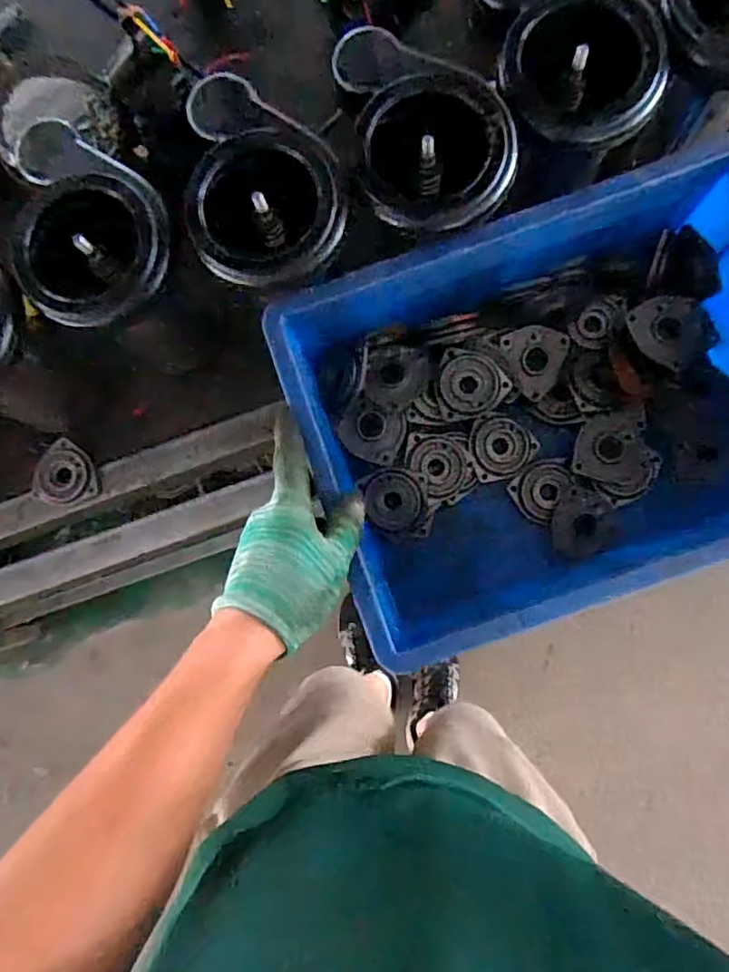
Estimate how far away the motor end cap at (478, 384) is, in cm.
53.7
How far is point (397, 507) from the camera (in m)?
0.545
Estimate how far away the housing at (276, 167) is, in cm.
46.1
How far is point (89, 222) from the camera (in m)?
0.437
